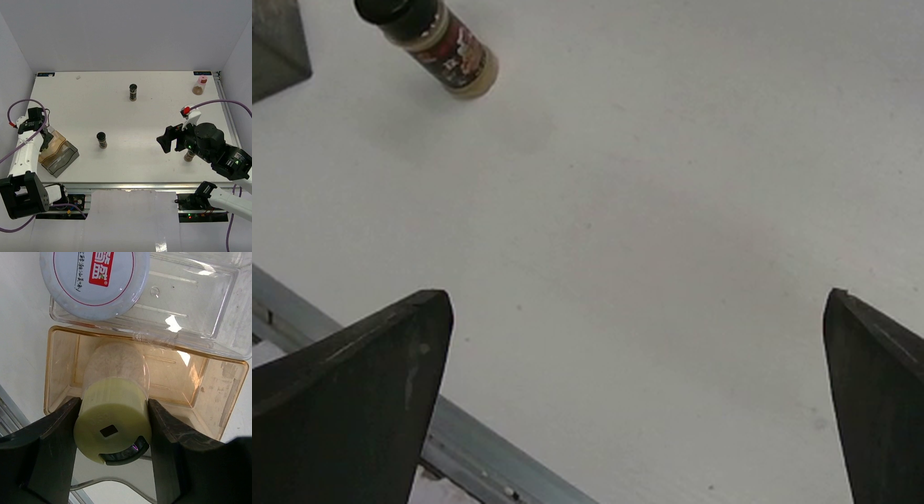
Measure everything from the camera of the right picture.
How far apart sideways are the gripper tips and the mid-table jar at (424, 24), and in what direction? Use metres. 0.132 to the left
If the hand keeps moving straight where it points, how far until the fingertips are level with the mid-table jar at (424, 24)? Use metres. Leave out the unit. 0.258
